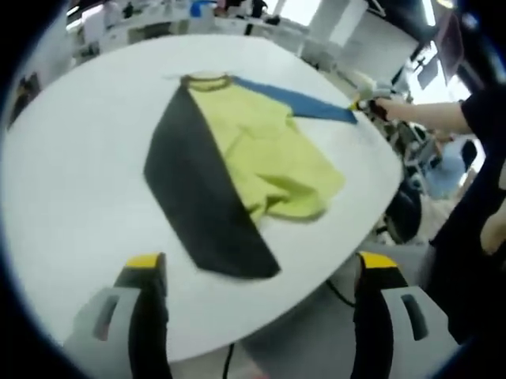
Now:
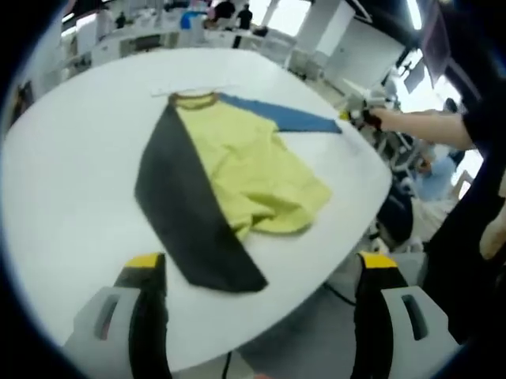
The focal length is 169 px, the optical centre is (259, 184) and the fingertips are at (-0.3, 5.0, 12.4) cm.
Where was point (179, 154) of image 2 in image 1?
[193, 133]
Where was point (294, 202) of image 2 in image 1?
[309, 185]
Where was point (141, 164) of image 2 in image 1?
[152, 144]
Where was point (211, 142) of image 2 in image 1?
[225, 123]
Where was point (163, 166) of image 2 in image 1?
[175, 145]
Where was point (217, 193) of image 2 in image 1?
[231, 172]
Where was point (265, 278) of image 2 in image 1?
[277, 264]
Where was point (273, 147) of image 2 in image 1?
[287, 130]
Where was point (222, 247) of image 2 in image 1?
[235, 229]
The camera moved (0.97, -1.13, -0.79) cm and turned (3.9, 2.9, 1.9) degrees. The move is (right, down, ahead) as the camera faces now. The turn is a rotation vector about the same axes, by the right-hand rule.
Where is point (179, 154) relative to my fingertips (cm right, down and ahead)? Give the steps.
In image 1: (193, 133)
Lens distortion: small
With the camera's turn undone = (193, 133) rotated by (-3.9, -2.9, -1.9) degrees = (183, 147)
Disparity in y = 147 - 154 = -7 px, too small to triangulate
Estimated depth: about 24.9 cm
Right of the camera: about -12.9 cm
Down from the camera: about -4.9 cm
Offset = (right, down, depth) - fingertips = (-12.9, -4.9, 24.9) - (-0.3, 5.0, 12.4) = (-12.6, -9.9, 12.5) cm
Between the fingers? no
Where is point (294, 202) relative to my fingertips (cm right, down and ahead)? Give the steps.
In image 1: (309, 185)
Lens distortion: small
With the camera's turn undone = (309, 185) rotated by (-3.9, -2.9, -1.9) degrees = (300, 195)
Disparity in y = 195 - 202 = -7 px, too small to triangulate
Estimated depth: about 26.1 cm
Right of the camera: about 5.6 cm
Down from the camera: about 2.8 cm
Offset = (right, down, depth) - fingertips = (5.6, 2.8, 26.1) - (-0.3, 5.0, 12.4) = (5.9, -2.2, 13.7) cm
Between the fingers? no
